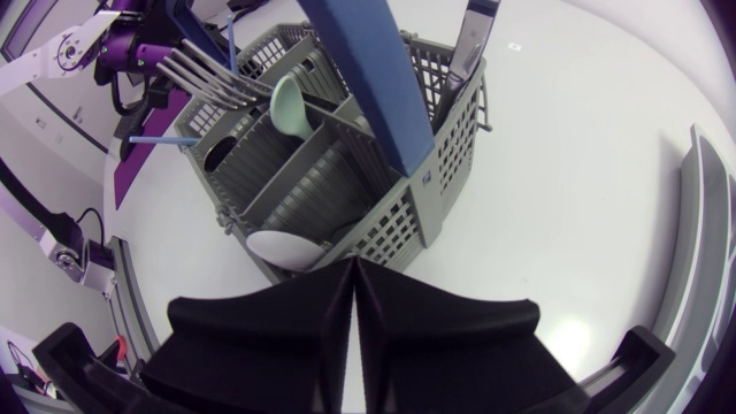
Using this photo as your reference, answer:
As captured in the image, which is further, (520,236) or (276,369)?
(520,236)

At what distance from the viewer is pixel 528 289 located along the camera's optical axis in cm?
15.8

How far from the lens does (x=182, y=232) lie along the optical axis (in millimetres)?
307

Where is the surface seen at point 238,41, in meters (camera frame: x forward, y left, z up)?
(0.571, 0.323, 0.413)

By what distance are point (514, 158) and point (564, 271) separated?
11.1 cm

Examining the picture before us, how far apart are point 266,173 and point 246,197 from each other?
0.023 metres

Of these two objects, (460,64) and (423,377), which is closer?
(423,377)

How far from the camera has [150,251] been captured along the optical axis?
322 mm

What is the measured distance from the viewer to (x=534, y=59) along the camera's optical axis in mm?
246

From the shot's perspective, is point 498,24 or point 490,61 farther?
point 498,24

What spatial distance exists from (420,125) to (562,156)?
0.193 m

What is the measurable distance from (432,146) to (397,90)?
0.036 meters

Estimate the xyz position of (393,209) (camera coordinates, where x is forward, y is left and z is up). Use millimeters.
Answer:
(114, -16, -7)

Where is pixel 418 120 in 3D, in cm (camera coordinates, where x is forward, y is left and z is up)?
(9.4, -2.3, 2.8)

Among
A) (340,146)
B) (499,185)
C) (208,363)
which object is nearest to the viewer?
(208,363)

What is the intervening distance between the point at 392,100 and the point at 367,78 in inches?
0.54

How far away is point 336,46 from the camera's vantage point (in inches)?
2.47

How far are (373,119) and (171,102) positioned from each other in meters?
0.734

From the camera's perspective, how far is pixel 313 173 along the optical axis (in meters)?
0.160

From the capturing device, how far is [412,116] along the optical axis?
0.091 metres

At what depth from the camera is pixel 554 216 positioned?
6.77 inches

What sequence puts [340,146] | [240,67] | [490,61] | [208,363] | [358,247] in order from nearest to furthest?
[208,363] → [358,247] → [340,146] → [240,67] → [490,61]

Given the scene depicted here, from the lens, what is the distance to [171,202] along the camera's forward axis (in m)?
0.347
